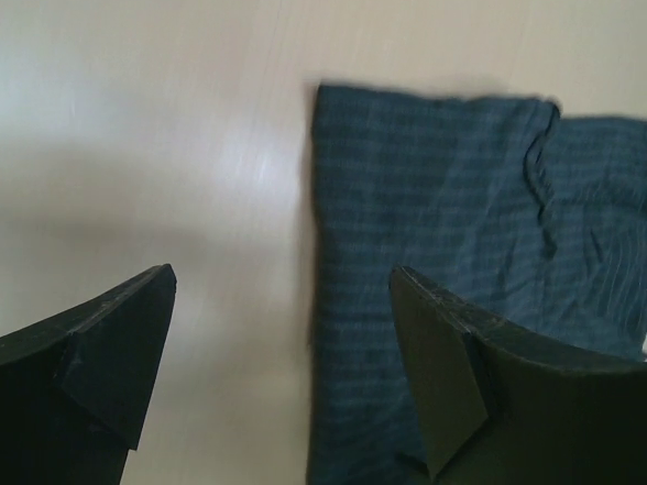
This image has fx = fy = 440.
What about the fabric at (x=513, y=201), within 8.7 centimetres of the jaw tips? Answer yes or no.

No

